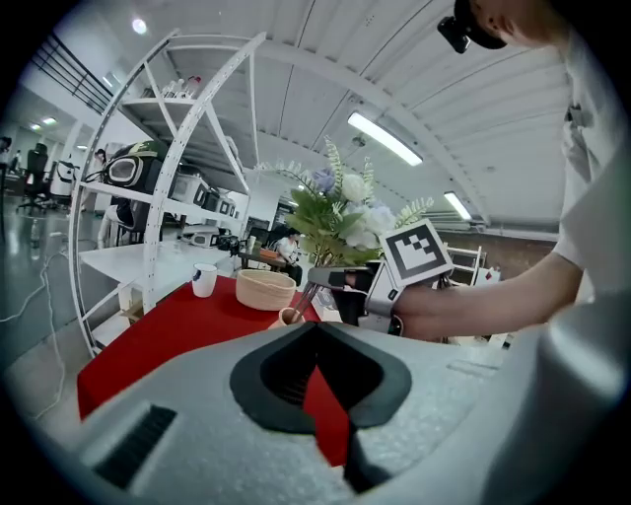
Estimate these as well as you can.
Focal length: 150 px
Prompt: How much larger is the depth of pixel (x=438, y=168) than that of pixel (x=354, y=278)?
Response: Estimated 1.877 m.

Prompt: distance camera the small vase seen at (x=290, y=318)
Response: Depth: 0.257 m.

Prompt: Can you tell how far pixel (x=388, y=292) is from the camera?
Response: Estimated at 0.145 m.

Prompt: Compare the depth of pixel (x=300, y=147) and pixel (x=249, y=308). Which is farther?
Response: The more distant is pixel (x=300, y=147).

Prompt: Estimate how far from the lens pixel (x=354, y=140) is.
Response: It's 1.788 m away.

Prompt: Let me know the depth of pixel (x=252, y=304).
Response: Maybe 0.442 m.

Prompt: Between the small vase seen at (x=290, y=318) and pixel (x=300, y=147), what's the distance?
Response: That's roughly 3.584 m.

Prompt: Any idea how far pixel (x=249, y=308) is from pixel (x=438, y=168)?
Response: My estimate is 3.380 m.

